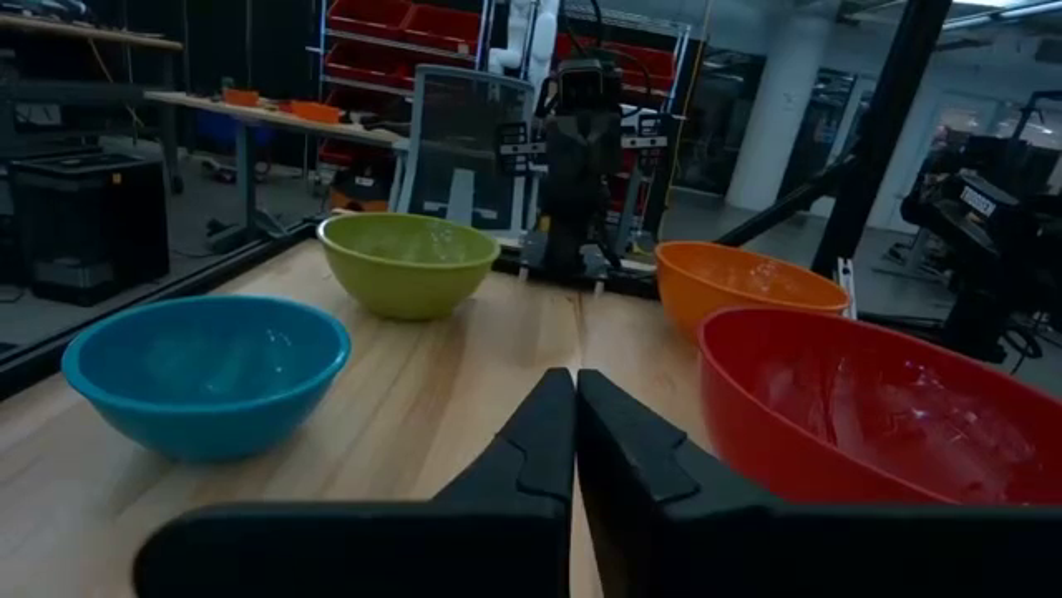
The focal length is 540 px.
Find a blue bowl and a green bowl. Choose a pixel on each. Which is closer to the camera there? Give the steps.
Blue bowl: pixel (204, 372), depth ≈ 37.3 cm
Green bowl: pixel (425, 273), depth ≈ 50.7 cm
Depths: 37.3 < 50.7
Answer: blue bowl
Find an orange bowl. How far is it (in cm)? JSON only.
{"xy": [727, 268], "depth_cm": 70.6}
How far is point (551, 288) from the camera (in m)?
0.75
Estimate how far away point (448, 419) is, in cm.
42.1
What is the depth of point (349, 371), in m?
0.46
